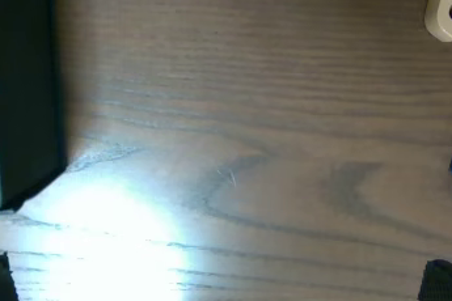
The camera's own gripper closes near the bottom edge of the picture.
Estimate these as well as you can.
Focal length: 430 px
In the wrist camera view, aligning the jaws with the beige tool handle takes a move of 0.142 meters to the right and 0.040 meters up.
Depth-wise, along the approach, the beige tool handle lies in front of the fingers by 0.194 meters.
